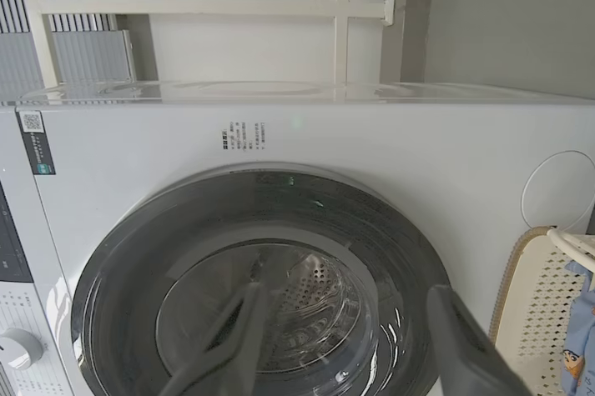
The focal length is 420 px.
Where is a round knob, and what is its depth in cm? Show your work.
Location: (17, 346)
Edges: (3, 332), (31, 363)
Span in pixels = √((31 − 3)² + (363 − 332)²) = 42 px
Actual span ≈ 5.2 cm
Distance from the camera = focal length × actual span / span in pixels = 420 × 5.2 / 42 = 52.0 cm
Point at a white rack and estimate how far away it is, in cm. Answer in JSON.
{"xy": [251, 7], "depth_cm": 104.6}
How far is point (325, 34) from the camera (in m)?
1.190
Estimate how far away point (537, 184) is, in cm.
51.5
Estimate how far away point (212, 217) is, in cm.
44.2
